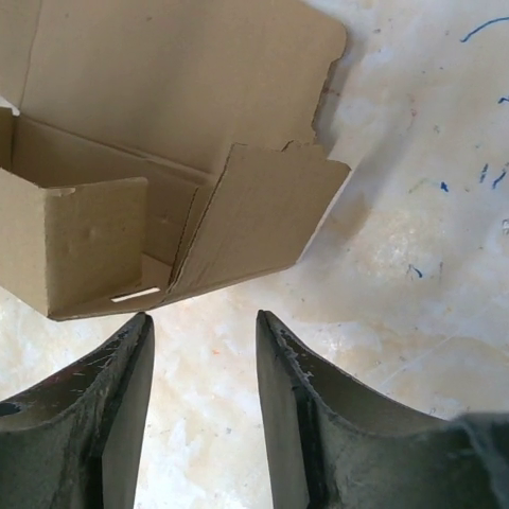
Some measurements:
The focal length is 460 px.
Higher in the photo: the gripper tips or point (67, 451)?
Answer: the gripper tips
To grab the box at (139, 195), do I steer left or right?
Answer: left
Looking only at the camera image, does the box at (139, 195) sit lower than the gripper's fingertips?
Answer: no
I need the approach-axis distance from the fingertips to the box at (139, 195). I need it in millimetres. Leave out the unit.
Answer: 46
